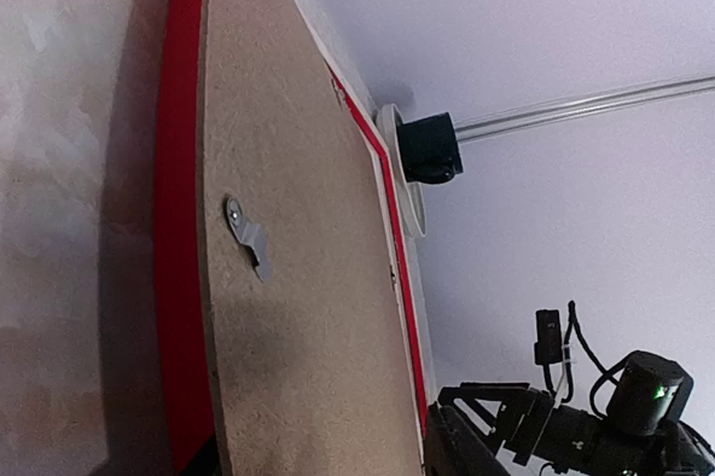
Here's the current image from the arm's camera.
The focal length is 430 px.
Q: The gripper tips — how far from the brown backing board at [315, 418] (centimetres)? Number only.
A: 2.5
